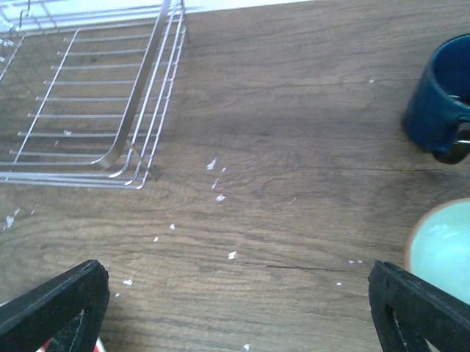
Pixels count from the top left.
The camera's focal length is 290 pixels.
Prompt: Figure out if the end effector must move up or down in its own image frame to point at the dark blue cup near (436, 115). Answer in a sentence.
Response: Camera frame says up.

Prompt: In the left-right direction, how far is the dark blue cup near (436, 115) from the fingers? Tell me briefly.
Response: 18.3cm right, more or less.

Prompt: Am I, at my fingertips, closer than 33cm to the small mint-green bowl near (438, 246)?
Response: yes

Prompt: How far in the gripper's pointing direction does the dark blue cup near (436, 115) lie beyond the fingertips? Tell me briefly.
Response: 19.1cm ahead.

